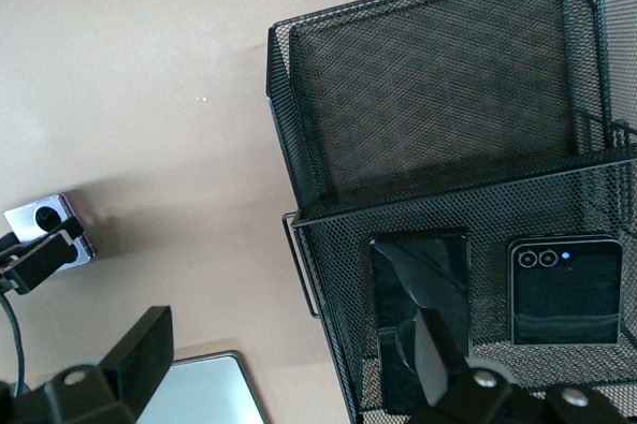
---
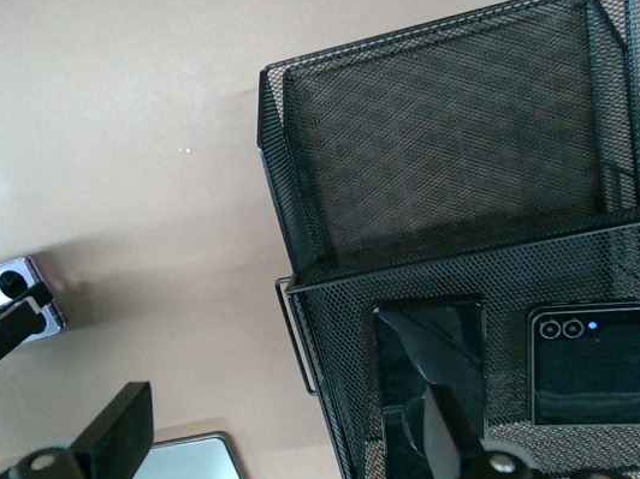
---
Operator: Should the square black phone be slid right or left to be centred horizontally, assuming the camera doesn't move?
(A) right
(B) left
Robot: B
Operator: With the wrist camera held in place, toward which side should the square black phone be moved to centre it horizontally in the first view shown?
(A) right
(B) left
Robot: B
